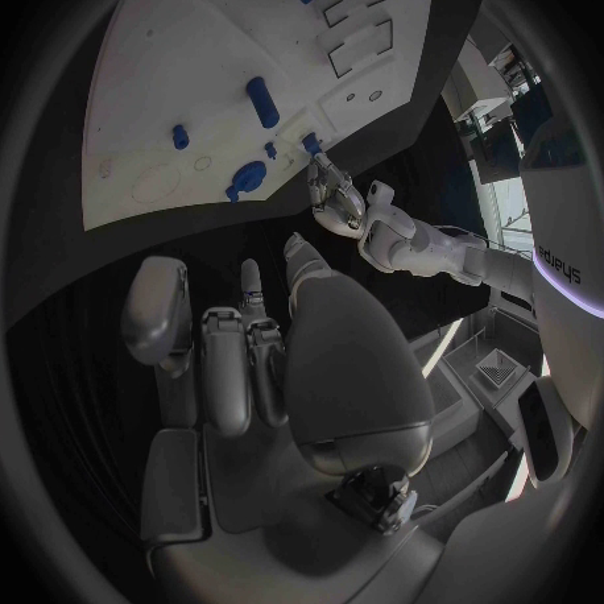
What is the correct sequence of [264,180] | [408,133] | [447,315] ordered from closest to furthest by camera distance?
1. [264,180]
2. [408,133]
3. [447,315]

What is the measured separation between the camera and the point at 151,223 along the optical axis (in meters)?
0.209

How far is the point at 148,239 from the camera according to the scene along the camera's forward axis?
0.240 meters

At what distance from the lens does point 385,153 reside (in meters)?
0.512

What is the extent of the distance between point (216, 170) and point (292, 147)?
133 millimetres

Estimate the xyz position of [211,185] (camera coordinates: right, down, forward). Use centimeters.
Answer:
(-14.3, -15.0, 23.6)

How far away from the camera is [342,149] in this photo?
0.362 metres

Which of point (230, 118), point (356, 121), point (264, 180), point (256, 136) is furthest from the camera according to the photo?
point (264, 180)

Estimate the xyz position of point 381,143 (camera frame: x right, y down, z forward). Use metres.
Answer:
(0.238, -0.370, 0.408)

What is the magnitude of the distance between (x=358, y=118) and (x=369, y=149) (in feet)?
0.784

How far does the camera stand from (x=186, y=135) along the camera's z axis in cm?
10.4

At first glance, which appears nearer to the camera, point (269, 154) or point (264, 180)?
point (269, 154)

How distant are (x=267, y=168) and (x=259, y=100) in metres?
0.196

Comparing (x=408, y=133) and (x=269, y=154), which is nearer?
(x=269, y=154)

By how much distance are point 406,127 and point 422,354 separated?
2333 millimetres

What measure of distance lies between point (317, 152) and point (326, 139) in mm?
37

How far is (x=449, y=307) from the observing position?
3.786 ft

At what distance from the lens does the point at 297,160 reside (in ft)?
1.037

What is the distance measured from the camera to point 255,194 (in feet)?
1.203

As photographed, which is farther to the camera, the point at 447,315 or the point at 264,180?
the point at 447,315

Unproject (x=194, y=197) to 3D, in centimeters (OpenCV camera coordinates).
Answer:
(-17.3, -13.6, 23.4)

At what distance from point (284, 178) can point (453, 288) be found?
1426 mm

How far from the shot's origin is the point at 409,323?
4.100 feet
